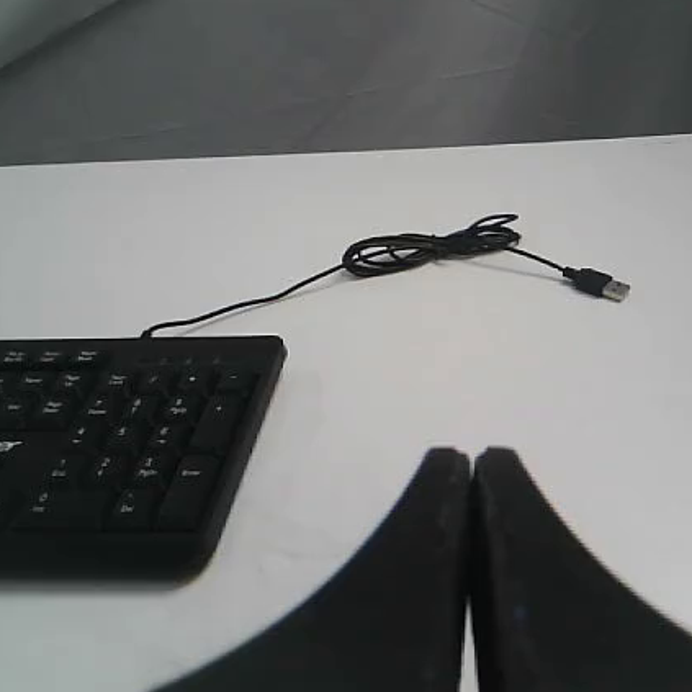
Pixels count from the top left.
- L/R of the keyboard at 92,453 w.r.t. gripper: left
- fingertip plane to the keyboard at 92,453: 8.4 in
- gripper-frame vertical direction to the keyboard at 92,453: down
